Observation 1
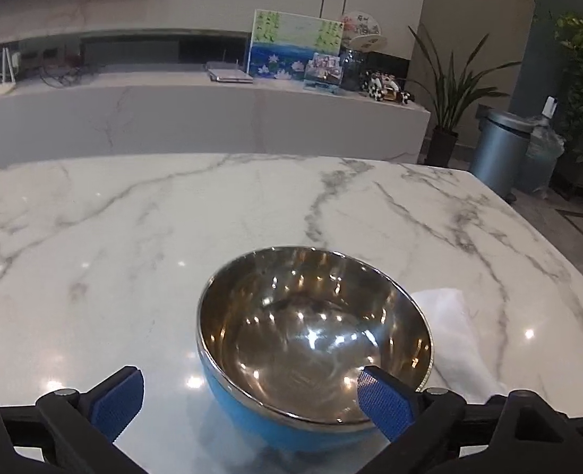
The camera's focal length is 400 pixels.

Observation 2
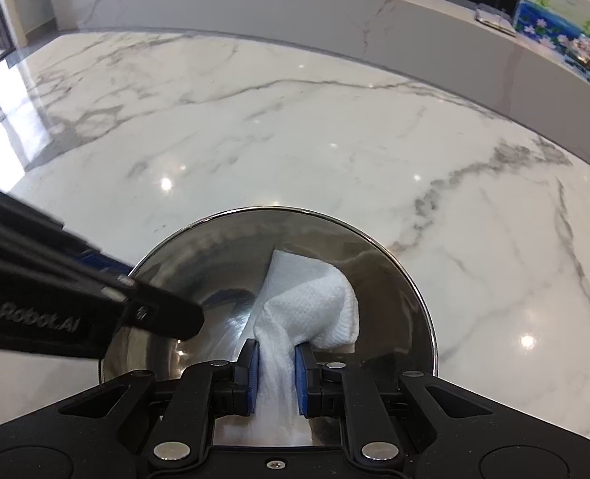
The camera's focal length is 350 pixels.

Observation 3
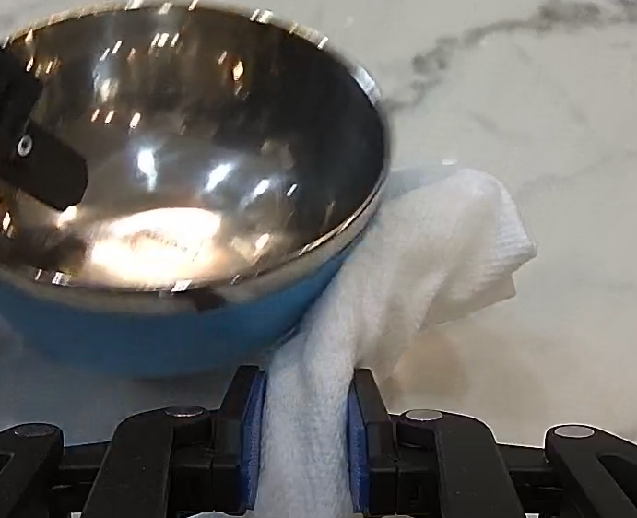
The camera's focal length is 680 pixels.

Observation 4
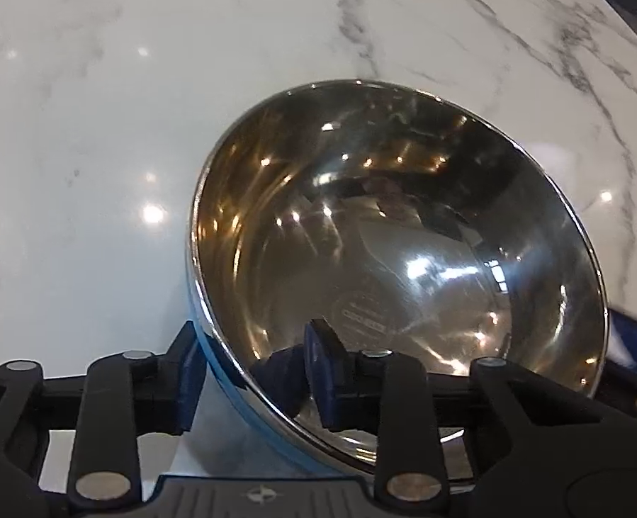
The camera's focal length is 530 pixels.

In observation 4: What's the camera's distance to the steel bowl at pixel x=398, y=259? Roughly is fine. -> about 181 millimetres
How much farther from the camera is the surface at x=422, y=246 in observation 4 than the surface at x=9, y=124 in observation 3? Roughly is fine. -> 51 millimetres
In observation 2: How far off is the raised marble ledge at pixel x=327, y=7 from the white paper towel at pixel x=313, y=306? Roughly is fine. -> about 1368 millimetres
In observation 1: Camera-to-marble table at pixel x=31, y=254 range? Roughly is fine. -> about 308 millimetres
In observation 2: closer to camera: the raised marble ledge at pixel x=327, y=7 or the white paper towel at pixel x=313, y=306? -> the white paper towel
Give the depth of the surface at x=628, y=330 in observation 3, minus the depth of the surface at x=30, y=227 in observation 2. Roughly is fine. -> 130 millimetres
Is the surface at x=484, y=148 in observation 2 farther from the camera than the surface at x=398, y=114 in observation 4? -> yes
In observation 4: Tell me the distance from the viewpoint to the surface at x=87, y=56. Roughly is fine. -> about 241 millimetres
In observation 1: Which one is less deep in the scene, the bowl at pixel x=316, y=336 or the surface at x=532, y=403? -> the surface at x=532, y=403
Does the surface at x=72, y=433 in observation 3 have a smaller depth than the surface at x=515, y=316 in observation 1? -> yes
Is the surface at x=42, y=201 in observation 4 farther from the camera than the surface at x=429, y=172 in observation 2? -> no
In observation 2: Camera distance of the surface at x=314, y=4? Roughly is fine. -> about 1148 millimetres
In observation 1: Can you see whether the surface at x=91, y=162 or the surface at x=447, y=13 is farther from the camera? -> the surface at x=447, y=13
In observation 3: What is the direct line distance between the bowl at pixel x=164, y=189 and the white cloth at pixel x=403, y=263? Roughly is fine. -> about 89 millimetres
